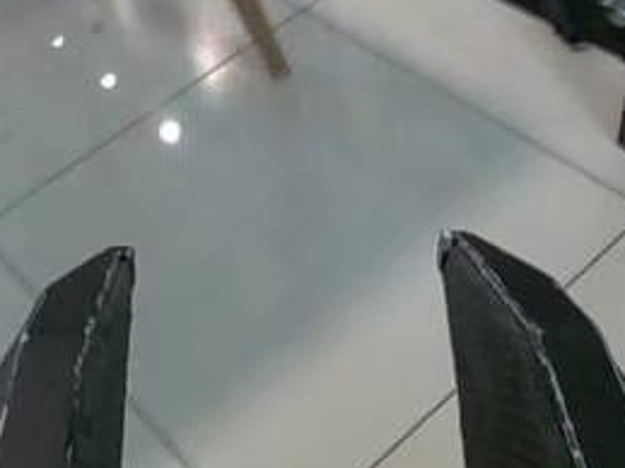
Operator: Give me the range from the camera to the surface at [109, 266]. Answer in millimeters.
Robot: ~107 mm.
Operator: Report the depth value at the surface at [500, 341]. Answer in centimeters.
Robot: ~10.3 cm.
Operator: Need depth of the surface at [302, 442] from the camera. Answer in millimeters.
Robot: ~967 mm.
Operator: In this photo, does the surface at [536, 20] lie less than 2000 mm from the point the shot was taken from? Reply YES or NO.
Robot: YES.
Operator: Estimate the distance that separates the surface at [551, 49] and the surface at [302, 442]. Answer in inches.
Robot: ~24.4 in.
